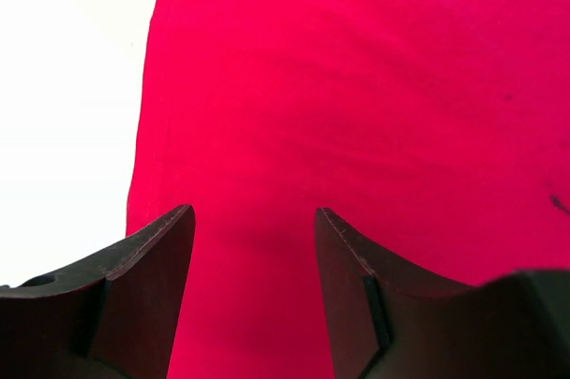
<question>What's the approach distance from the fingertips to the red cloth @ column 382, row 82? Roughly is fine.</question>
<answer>12 centimeters.</answer>
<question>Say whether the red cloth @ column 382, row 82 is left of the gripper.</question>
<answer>No.</answer>
